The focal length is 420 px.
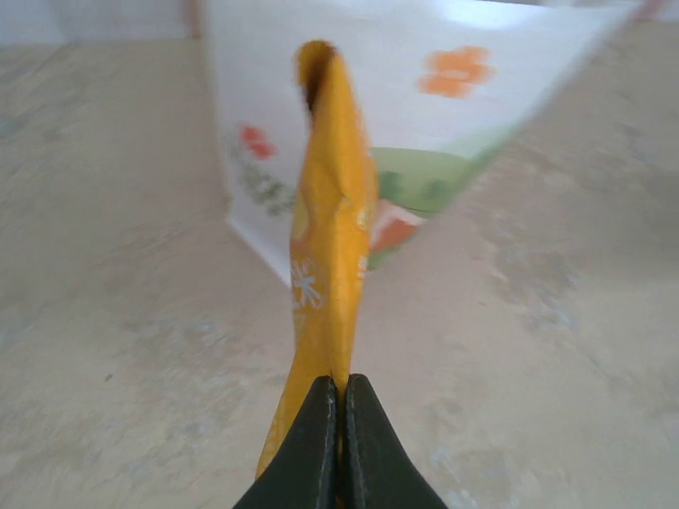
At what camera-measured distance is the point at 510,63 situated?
171 mm

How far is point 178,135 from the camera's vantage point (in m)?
0.419

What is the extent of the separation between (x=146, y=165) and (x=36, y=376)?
204 mm

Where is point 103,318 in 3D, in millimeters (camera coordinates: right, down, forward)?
(-188, 54, 332)

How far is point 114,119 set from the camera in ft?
1.373

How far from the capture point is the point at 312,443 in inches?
2.45

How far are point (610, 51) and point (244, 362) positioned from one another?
0.624 m

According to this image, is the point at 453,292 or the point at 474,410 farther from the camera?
the point at 453,292

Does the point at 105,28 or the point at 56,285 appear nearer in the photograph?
the point at 56,285

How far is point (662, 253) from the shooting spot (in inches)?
16.68

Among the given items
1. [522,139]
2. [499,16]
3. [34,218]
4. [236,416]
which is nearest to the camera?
[499,16]

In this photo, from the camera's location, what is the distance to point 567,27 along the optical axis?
159 millimetres

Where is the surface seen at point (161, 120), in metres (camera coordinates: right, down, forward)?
(-0.179, -0.136, 0.425)

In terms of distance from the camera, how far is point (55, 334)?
323 millimetres

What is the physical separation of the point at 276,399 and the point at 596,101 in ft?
1.705

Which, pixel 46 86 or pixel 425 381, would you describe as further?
pixel 46 86

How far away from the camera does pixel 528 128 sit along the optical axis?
48.1 cm

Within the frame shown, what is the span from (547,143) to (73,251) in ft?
1.644

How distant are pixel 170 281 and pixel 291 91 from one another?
0.234 m

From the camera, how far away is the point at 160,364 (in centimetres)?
32.2

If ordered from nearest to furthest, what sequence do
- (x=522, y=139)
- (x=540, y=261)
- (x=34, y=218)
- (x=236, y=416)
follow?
(x=236, y=416), (x=34, y=218), (x=540, y=261), (x=522, y=139)

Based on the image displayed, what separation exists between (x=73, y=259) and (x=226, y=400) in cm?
18.0

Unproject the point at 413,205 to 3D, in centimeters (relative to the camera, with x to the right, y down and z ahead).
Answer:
(4.7, -2.8, 25.1)
